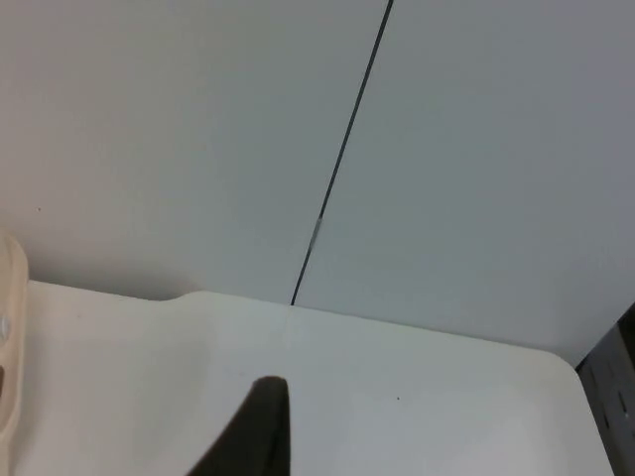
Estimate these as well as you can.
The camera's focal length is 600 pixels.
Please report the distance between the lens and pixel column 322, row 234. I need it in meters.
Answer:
0.661
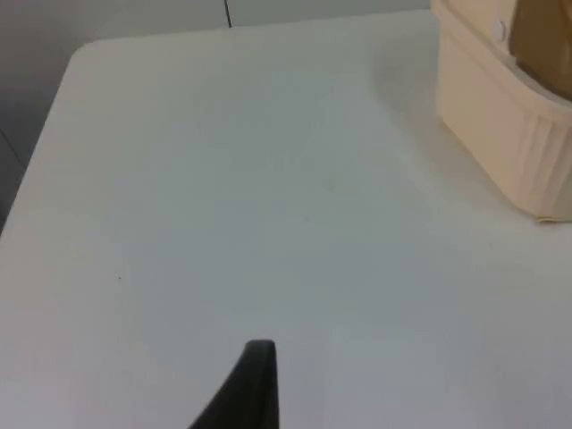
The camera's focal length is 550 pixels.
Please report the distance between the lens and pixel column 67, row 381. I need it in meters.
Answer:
0.422
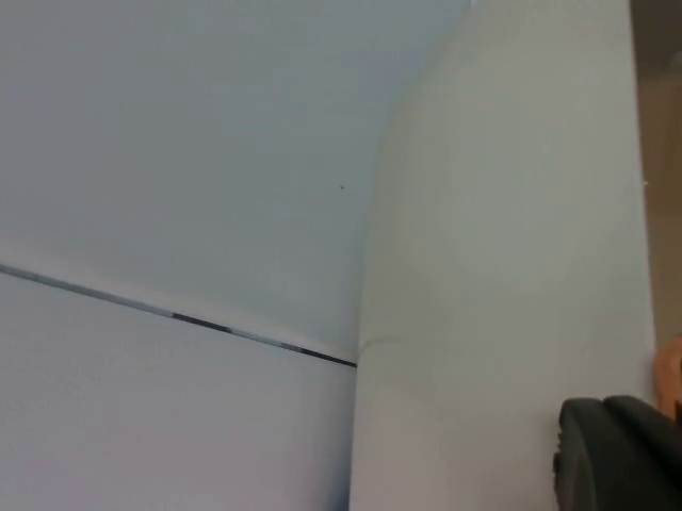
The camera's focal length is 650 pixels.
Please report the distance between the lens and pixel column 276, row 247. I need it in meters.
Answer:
0.407
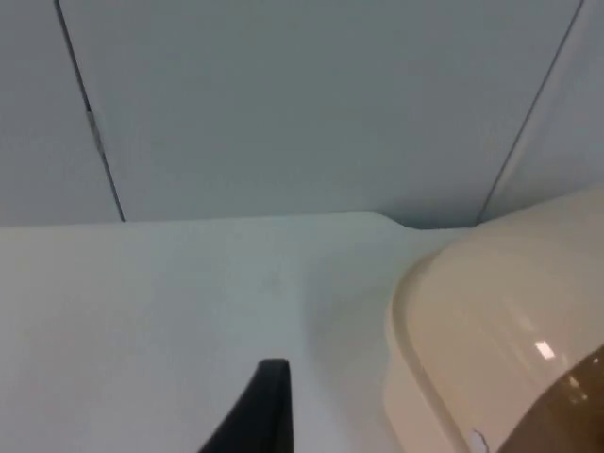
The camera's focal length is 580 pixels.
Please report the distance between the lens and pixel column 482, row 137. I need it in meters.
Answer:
0.574
